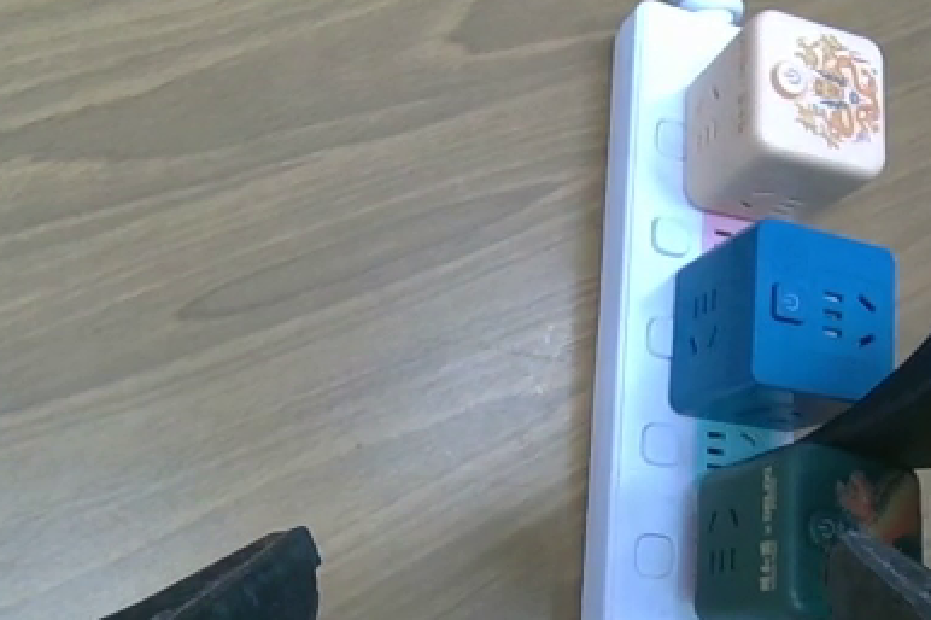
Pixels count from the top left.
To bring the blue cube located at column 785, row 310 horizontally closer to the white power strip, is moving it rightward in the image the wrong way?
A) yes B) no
A
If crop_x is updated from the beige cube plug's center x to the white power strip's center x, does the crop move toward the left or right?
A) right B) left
B
